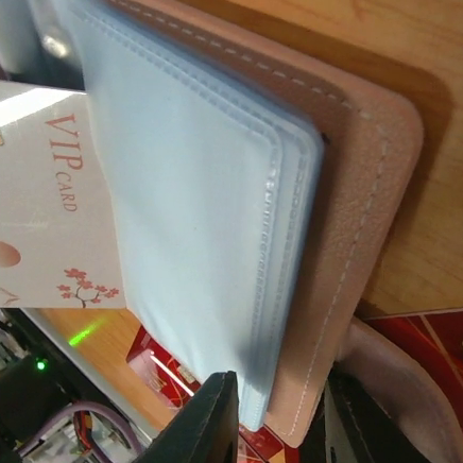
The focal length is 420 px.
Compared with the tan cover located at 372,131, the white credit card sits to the left in the photo.
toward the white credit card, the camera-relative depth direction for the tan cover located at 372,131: farther
